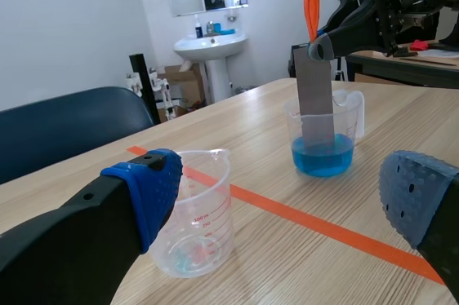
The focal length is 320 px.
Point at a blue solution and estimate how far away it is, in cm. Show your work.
Location: (326, 159)
Opposite edges: (293, 158), (352, 153)
Size in pixels = √((352 - 293)² + (158 - 153)²) = 59 px
True size ≈ 7.3 cm
Depth = focal length · true size / size in pixels = 320 · 7.3 / 59 = 39.6 cm
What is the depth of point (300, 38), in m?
2.935
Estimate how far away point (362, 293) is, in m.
0.240
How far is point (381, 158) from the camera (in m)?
0.431
